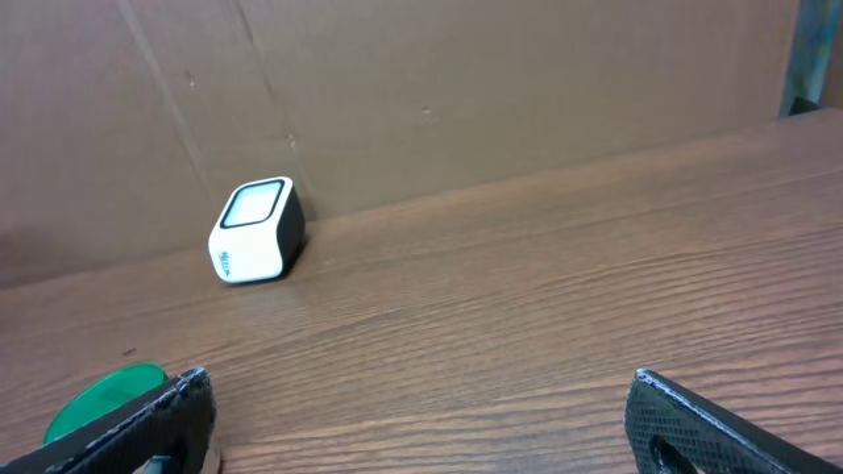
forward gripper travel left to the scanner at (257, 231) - 37.4 cm.
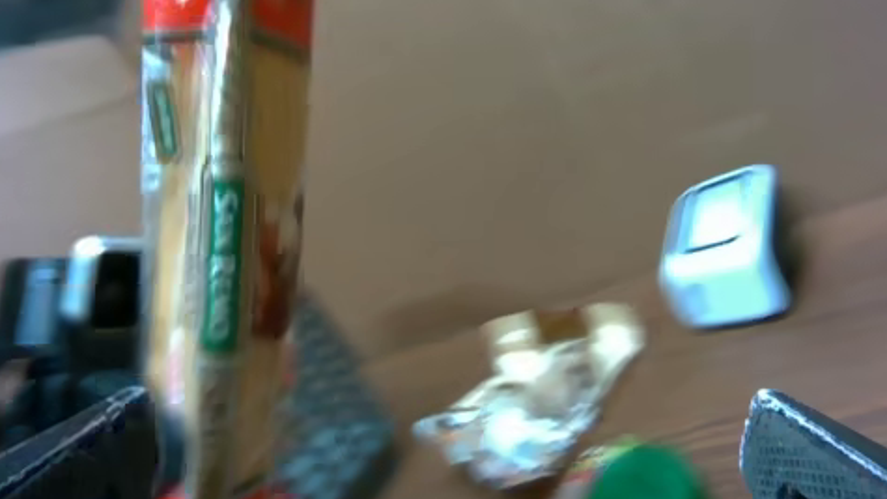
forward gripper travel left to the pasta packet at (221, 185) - 13.5 cm.
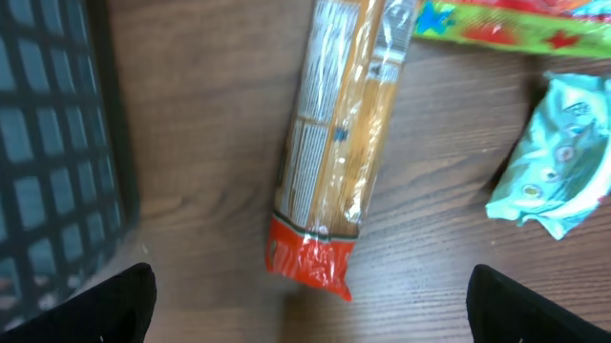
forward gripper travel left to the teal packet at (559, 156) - 13.7 cm.
